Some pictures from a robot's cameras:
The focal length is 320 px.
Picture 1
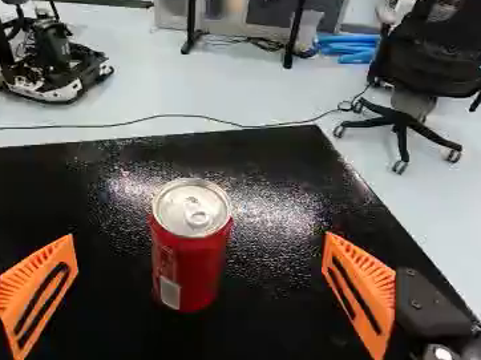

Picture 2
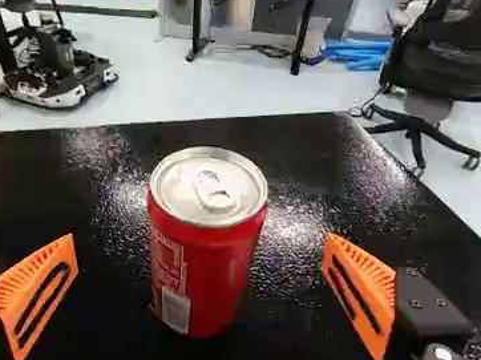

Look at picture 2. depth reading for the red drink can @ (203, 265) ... 0.146 m
